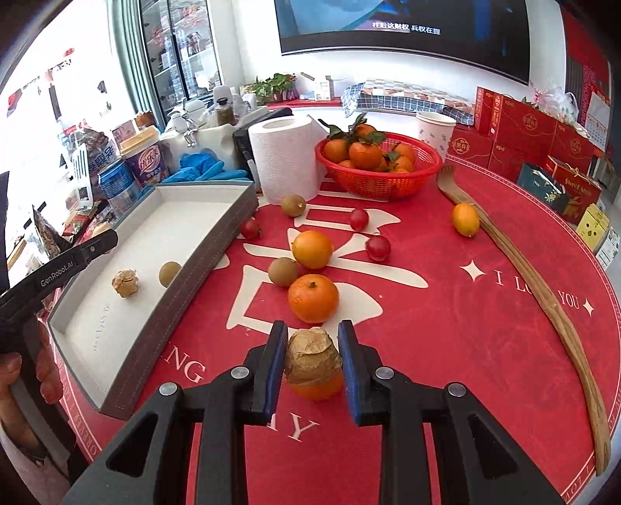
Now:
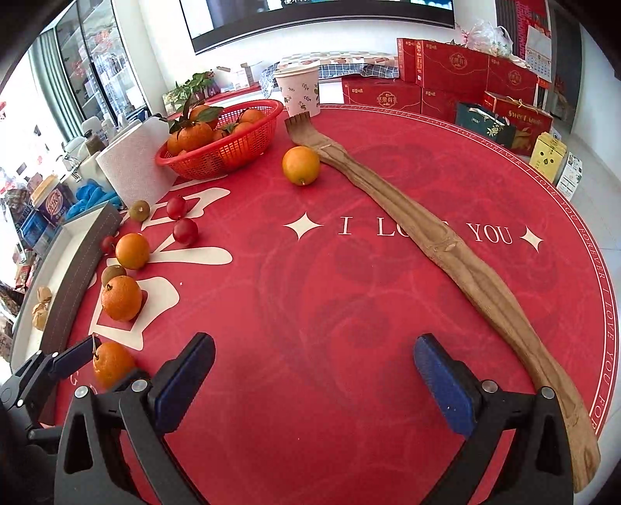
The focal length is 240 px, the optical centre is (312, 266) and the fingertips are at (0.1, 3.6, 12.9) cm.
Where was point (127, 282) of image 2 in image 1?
[330, 284]
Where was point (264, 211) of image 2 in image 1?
[440, 249]
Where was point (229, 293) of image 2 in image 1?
[434, 315]
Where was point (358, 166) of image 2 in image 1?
[499, 231]
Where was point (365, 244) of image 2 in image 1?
[511, 294]
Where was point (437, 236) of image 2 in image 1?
[548, 297]
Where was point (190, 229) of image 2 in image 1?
[385, 247]
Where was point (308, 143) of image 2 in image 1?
[456, 196]
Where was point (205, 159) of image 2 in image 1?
[379, 183]
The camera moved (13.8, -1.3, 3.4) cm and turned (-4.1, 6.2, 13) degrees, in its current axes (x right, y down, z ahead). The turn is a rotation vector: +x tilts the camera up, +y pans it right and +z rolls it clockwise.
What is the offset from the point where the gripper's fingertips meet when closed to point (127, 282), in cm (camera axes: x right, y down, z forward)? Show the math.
In image 1: (330, 284)
Lens distortion: too large to triangulate
Estimated depth ≈ 14.2 cm
Right of the camera ≈ -14.1 cm
Down from the camera ≈ 1.3 cm
Offset = (right, down, depth) − fingertips = (-14.1, 1.3, 14.2) − (0.1, 3.6, 12.9) = (-14.2, -2.3, 1.3) cm
Is that point where the fingertips would close? no
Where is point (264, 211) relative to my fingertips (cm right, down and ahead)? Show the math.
In image 1: (440, 249)
Lens distortion: too large to triangulate
Estimated depth ≈ 19.4 cm
Right of the camera = (x − centre x) × depth / focal length = (264 − 312) × 19.4 / 240 = -3.9 cm
Down from the camera = (y − centre y) × depth / focal length = (211 − 266) × 19.4 / 240 = -4.4 cm
Offset = (right, down, depth) − fingertips = (-3.9, -4.4, 19.4) − (0.1, 3.6, 12.9) = (-4.0, -8.0, 6.5) cm
Is that point where the fingertips would close? no
